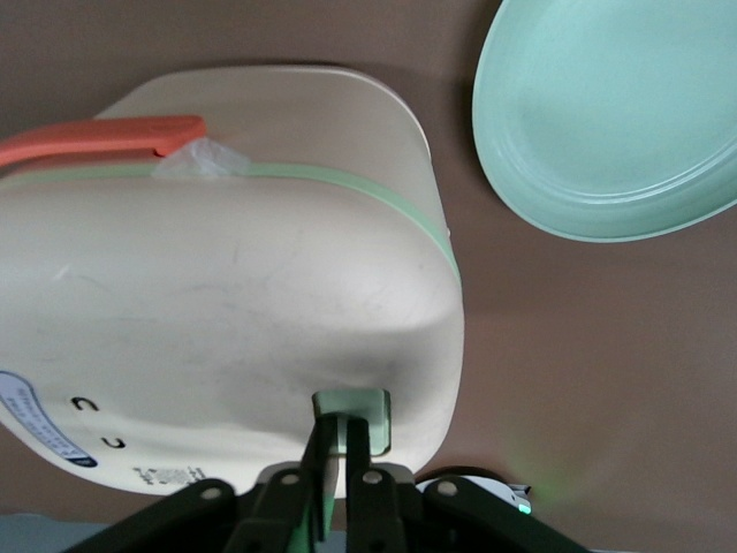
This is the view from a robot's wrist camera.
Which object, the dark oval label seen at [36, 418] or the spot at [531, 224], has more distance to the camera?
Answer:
The spot at [531, 224]
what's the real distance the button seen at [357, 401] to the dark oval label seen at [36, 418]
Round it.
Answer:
0.12 m
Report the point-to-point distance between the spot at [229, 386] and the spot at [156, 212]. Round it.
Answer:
0.06 m
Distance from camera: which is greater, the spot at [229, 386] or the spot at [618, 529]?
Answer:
The spot at [618, 529]
